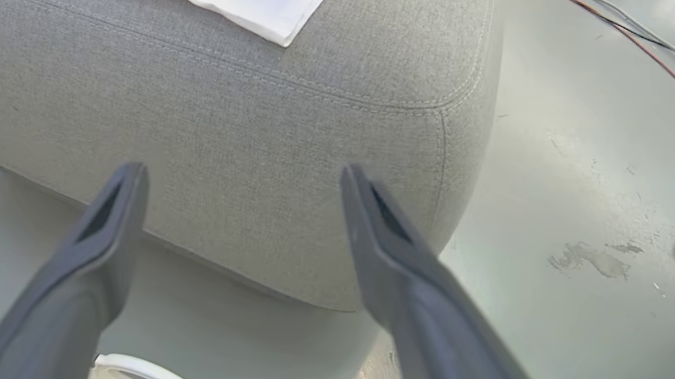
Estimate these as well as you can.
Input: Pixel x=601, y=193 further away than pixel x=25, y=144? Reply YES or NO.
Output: YES
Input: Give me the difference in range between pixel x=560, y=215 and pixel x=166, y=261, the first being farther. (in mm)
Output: Around 211 millimetres, I think.
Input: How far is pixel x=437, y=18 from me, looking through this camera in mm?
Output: Approximately 381 millimetres.
